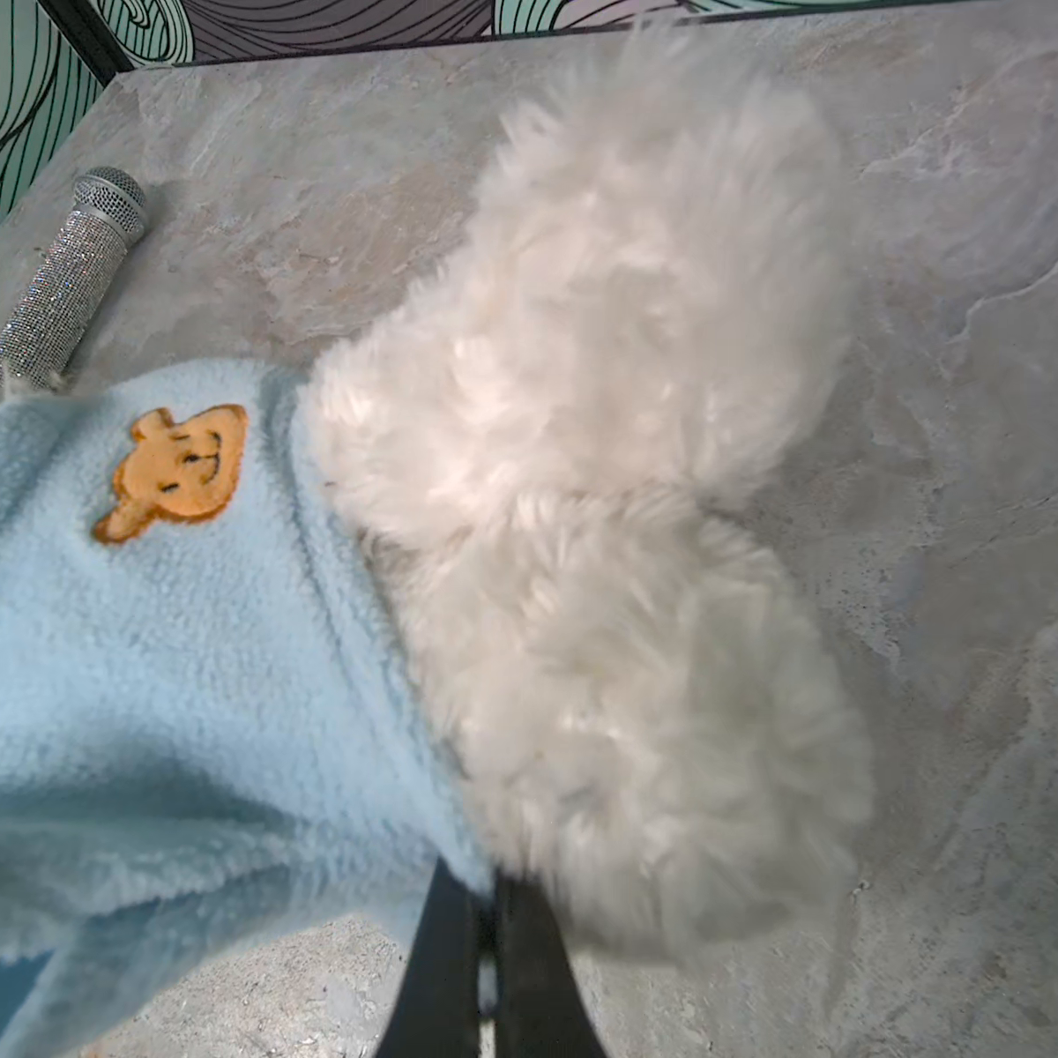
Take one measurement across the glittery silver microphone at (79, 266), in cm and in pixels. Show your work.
True size ≈ 16.3 cm
Edges: (21, 378), (127, 174)
Size in pixels = sqrt((127 - 21)^2 + (378 - 174)^2) = 230 px
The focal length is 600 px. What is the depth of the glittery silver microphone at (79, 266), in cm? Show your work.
Distance = focal length * true size / size in pixels = 600 * 16.3 / 230 = 42.5 cm
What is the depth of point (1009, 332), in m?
0.260
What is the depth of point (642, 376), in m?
0.082
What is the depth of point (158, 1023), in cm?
23.8
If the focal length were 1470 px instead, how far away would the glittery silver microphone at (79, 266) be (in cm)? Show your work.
Distance = focal length * true size / size in pixels = 1470 * 16.3 / 230 = 104.2 cm
